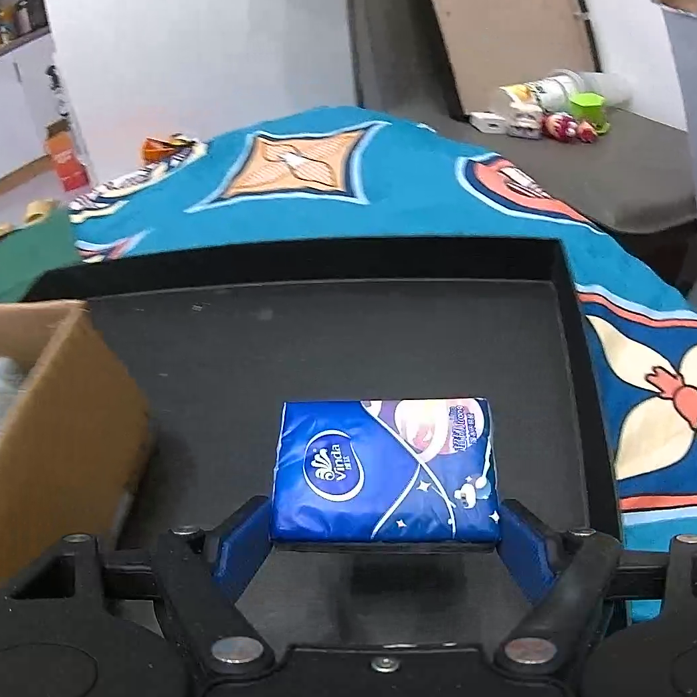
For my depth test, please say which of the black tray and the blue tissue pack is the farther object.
black tray
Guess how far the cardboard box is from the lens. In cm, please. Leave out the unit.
16.4
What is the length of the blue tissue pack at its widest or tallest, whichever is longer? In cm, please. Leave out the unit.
6.1
